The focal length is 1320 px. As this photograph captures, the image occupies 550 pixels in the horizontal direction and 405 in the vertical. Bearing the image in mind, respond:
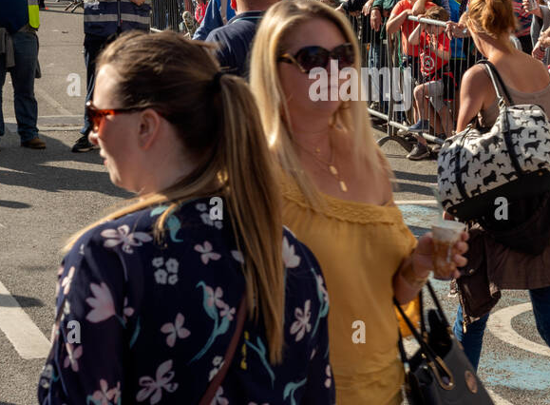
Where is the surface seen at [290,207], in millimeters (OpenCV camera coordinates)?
(36, 12, 3140)

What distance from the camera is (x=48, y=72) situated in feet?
58.7

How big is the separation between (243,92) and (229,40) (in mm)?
4484

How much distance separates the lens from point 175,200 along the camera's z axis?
239 centimetres

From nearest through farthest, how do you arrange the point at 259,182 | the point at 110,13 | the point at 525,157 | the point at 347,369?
the point at 259,182
the point at 347,369
the point at 525,157
the point at 110,13

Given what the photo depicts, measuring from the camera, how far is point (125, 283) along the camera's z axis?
2.26 metres

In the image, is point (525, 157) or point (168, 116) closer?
point (168, 116)

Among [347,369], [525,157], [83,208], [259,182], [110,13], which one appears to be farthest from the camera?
[110,13]

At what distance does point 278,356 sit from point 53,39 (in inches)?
785

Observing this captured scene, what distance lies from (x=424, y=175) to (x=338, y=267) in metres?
7.96

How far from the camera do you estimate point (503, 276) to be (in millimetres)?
4939

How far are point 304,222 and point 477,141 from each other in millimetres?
1530

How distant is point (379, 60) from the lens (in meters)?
12.6

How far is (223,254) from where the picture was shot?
235 cm

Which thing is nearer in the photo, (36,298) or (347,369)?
(347,369)

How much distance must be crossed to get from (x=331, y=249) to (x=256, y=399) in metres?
0.79

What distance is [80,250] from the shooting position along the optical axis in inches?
89.8

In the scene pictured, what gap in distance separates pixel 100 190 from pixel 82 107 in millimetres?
4349

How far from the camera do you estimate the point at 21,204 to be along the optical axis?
33.5 feet

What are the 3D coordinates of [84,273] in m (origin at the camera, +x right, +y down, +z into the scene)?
(-0.32, 0.12, 2.25)

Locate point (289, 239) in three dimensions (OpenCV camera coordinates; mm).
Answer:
(28, 71, 2572)

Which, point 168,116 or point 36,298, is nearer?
point 168,116

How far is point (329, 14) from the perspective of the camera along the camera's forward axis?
334cm
